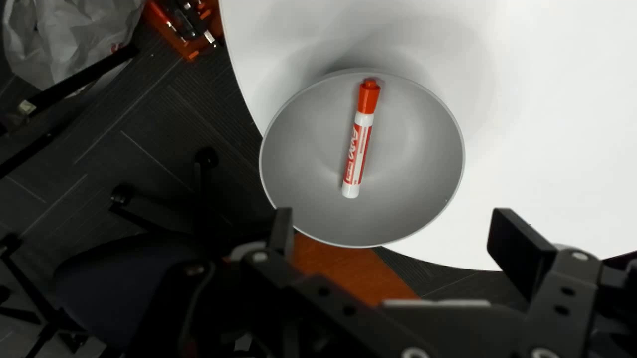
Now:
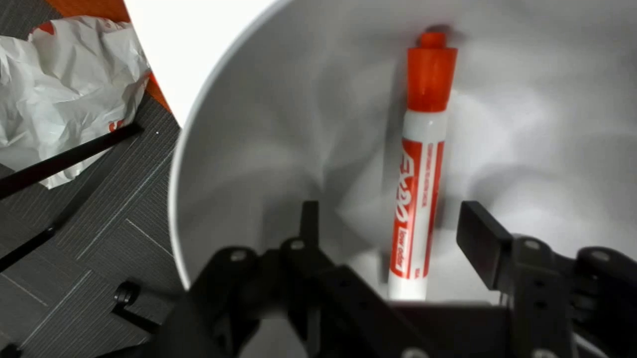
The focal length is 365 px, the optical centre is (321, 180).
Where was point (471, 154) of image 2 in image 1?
[386, 129]
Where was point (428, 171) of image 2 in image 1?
[363, 138]
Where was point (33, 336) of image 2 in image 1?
[32, 228]
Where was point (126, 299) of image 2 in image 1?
[122, 200]
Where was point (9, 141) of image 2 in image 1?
[25, 56]
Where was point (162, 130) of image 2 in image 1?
[157, 53]
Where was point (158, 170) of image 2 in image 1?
[151, 89]
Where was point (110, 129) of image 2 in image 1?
[112, 50]
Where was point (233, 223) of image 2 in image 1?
[278, 155]
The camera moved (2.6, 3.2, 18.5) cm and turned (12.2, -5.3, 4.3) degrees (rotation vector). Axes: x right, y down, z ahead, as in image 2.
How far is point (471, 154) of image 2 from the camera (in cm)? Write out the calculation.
Same point in image 1: (386, 129)
Lens distortion: small
Corrected for the turn = (386, 129) rotated by (-12.2, 5.3, -4.3) degrees = (420, 201)
Shift in x = 420 - 471 = -51 px
Pixels from centre = 420 - 321 = 99 px
Depth = (focal length · move right - pixels from centre · move ahead) / shift = (365 · 2.6 - 99 · 18.5) / (-51) = (949 - 1831.5) / (-51) = -882.5 / (-51) = 17.3 cm
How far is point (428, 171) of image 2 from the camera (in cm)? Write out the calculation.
Same point in image 1: (363, 138)
Lens distortion: small
Corrected for the turn = (363, 138) rotated by (-12.2, 5.3, -4.3) degrees = (397, 212)
Shift in y = 212 - 171 = 41 px
Pixels from centre = 212 - 180 = 32 px
Depth = (focal length · move down - pixels from centre · move ahead) / shift = (365 · 3.2 - 32 · 18.5) / 41 = (1168 - 592) / 41 = 576 / 41 = 14.0 cm
